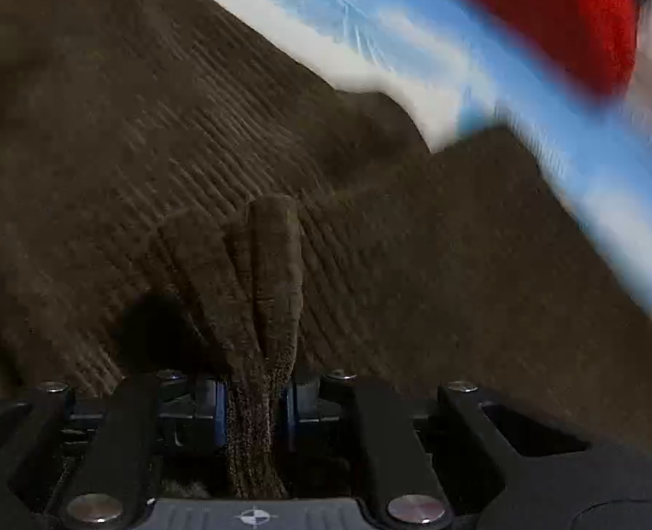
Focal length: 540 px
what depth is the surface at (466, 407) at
Roughly 0.091 m from the viewpoint.
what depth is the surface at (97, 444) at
Roughly 0.070 m from the viewpoint.
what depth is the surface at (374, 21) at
Roughly 0.559 m from the viewpoint.
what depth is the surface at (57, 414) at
Roughly 0.079 m from the viewpoint.
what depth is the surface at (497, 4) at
Roughly 0.853 m from the viewpoint.
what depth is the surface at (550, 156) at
Roughly 0.565 m from the viewpoint.
